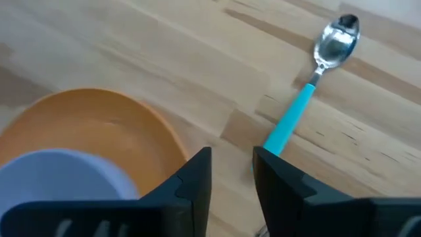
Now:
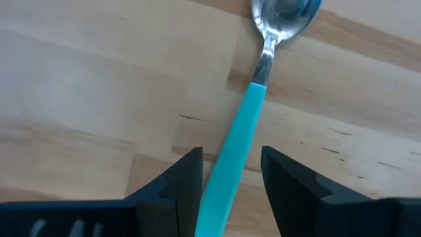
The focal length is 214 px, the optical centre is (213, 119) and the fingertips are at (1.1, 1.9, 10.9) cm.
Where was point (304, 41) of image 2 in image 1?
[343, 71]
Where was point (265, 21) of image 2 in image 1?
[320, 54]
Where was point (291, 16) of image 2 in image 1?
[335, 54]
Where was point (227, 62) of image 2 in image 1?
[295, 73]
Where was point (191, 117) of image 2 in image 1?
[269, 96]
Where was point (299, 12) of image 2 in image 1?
[340, 52]
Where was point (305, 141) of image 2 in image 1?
[332, 126]
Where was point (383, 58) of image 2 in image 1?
[391, 90]
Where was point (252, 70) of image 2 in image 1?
[308, 80]
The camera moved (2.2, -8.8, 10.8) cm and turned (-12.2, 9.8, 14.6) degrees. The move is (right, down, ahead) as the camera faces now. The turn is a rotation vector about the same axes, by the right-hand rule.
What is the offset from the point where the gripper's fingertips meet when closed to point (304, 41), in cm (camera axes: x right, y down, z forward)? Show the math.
Same point in image 1: (343, 71)
Lens distortion: small
Without the rotation = (343, 71) rotated by (12.2, -9.8, -14.6) degrees = (285, -1)
Shift in y = -1 − 41 = -42 px
Pixels from centre = -1 − 119 = -120 px
Depth = (focal length × move down − pixels from centre × move ahead) ÷ shift = (214 × (-8.8) − (-120) × 10.8) ÷ (-42) = (-1883.2 − (-1296)) ÷ (-42) = -587.2 ÷ (-42) = 14.0 cm
Right of the camera = (x − centre x) × depth ÷ focal length = (304 − 213) × 14.0 ÷ 214 = 6.0 cm
Down from the camera = (y − centre y) × depth ÷ focal length = (41 − 119) × 14.0 ÷ 214 = -5.1 cm
Offset = (right, down, depth) − fingertips = (6.0, -5.1, 14.0) − (1.1, 1.9, 10.9) = (4.9, -7.0, 3.1) cm
Is that point where the fingertips would close? no
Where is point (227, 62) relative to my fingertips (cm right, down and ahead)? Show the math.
Same point in image 1: (295, 73)
Lens distortion: small
Without the rotation = (295, 73) rotated by (12.2, -9.8, -14.6) degrees = (240, 10)
Shift in y = 10 − 62 = -52 px
Pixels from centre = 10 − 119 = -109 px
Depth = (focal length × move down − pixels from centre × move ahead) ÷ shift = (214 × (-8.8) − (-109) × 10.8) ÷ (-52) = (-1883.2 − (-1177.2)) ÷ (-52) = -706 ÷ (-52) = 13.6 cm
Right of the camera = (x − centre x) × depth ÷ focal length = (227 − 213) × 13.6 ÷ 214 = 0.9 cm
Down from the camera = (y − centre y) × depth ÷ focal length = (62 − 119) × 13.6 ÷ 214 = -3.6 cm
Offset = (right, down, depth) − fingertips = (0.9, -3.6, 13.6) − (1.1, 1.9, 10.9) = (-0.2, -5.5, 2.7) cm
Is that point where the fingertips would close? no
